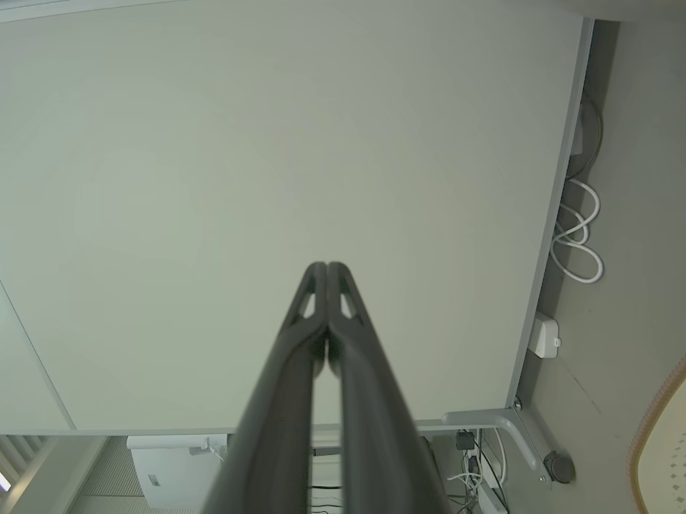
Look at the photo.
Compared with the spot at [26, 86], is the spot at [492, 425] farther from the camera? Yes
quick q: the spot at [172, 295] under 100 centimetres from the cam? Yes
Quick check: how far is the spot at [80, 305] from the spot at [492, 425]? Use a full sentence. distance from the spot at [80, 305] to the spot at [492, 425] is roughly 103.8 centimetres
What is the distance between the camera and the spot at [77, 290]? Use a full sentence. The spot at [77, 290] has a depth from the camera of 71.4 centimetres.
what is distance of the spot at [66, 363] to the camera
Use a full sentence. From where the picture was taken, the spot at [66, 363] is about 79.9 centimetres away.
